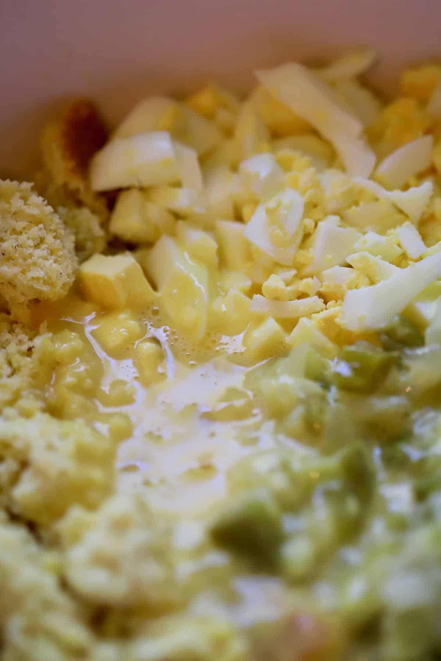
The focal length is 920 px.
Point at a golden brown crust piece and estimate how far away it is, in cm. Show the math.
Pixel: (75, 151)
Edges: (71, 101), (81, 203)
Span in the image = √((81 − 71)² + (203 − 101)²) = 102 px
Actual span ≈ 2.3 cm
Depth = focal length × actual span ÷ span in the image = 920 × 2.3 ÷ 102 = 20.7 cm
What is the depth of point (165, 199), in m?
0.20
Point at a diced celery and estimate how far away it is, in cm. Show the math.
Pixel: (252, 527)
Edges: (221, 545), (279, 509)
Span in the image = √((279 − 221)² + (545 − 509)²) = 68 px
Actual span ≈ 1.2 cm
Depth = focal length × actual span ÷ span in the image = 920 × 1.2 ÷ 68 = 16.2 cm
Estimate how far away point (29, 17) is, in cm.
19.7
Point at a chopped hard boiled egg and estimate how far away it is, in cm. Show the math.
Pixel: (321, 114)
Edges: (276, 67), (373, 168)
Span in the image = √((373 − 276)² + (168 − 67)²) = 140 px
Actual span ≈ 3.1 cm
Depth = focal length × actual span ÷ span in the image = 920 × 3.1 ÷ 140 = 20.4 cm
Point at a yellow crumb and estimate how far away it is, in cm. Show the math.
Pixel: (84, 231)
Edges: (71, 207), (96, 252)
Span in the image = √((96 − 71)² + (252 − 207)²) = 51 px
Actual span ≈ 1.1 cm
Depth = focal length × actual span ÷ span in the image = 920 × 1.1 ÷ 51 = 19.8 cm
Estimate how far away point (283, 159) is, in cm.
20.5
